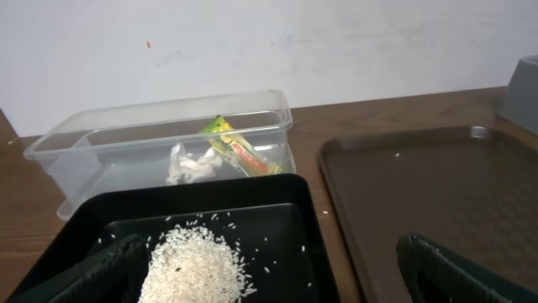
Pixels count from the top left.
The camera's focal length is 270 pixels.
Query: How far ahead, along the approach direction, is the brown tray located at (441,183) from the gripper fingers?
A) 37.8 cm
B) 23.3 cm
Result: B
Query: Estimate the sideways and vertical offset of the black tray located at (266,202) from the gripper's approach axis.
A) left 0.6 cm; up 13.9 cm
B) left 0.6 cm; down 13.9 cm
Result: B
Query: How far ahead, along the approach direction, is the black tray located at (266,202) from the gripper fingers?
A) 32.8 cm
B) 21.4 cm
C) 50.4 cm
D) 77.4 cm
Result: B
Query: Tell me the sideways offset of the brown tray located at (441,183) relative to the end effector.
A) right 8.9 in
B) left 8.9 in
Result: A
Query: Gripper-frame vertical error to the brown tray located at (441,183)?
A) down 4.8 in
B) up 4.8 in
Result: A
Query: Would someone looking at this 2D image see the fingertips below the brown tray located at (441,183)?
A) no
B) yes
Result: B
